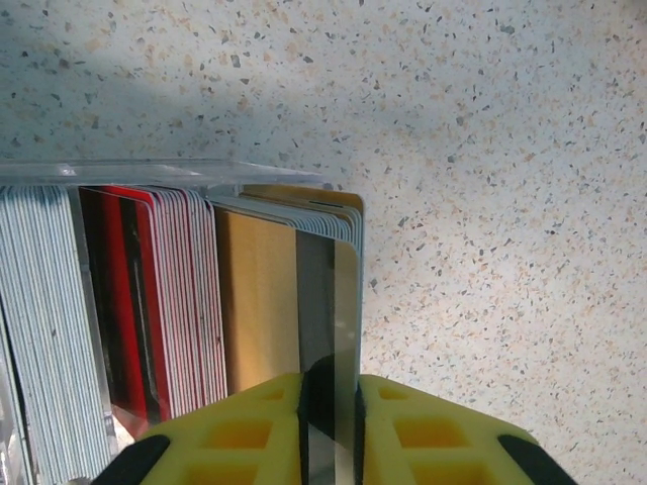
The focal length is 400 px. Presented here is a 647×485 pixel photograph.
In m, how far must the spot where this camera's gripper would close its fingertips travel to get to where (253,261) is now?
0.04

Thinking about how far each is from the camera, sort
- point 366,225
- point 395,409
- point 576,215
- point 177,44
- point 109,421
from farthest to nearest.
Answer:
1. point 576,215
2. point 366,225
3. point 177,44
4. point 109,421
5. point 395,409

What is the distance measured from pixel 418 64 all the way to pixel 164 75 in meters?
0.10

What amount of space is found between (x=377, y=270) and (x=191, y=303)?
0.10 meters

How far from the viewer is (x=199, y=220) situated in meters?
0.10

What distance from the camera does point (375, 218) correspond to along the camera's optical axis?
181mm

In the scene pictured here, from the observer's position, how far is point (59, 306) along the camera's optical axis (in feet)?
0.33

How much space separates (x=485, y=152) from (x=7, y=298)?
18.8 cm

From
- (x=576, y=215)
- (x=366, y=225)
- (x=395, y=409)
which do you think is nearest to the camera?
(x=395, y=409)

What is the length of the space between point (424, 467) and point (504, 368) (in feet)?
0.63

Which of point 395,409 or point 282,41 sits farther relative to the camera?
point 282,41

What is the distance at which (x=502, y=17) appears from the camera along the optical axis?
0.17 metres

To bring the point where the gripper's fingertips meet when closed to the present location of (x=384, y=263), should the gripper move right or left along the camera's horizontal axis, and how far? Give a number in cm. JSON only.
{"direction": "right", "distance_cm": 2.7}

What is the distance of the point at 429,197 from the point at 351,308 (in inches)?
4.66

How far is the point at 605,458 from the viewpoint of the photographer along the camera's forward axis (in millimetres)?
267

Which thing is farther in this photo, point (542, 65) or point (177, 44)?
point (542, 65)

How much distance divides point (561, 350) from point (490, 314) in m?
0.06

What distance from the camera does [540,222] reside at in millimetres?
205

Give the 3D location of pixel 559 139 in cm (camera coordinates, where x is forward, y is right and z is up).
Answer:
(19.5, 11.7, 5.3)

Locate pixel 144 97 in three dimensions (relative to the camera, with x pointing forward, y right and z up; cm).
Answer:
(14.5, -6.7, 5.5)

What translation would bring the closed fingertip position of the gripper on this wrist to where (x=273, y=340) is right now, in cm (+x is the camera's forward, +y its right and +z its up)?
(0.4, -1.4, 1.2)

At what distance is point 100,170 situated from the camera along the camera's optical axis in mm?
115

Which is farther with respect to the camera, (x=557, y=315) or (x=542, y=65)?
(x=557, y=315)

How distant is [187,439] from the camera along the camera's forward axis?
0.06m

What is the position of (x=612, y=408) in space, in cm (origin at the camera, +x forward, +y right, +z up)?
(25.6, 18.8, -10.6)

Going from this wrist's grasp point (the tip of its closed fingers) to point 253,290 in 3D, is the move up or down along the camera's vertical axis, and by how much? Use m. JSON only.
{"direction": "up", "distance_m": 0.024}

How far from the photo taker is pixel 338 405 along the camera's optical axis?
8.7cm
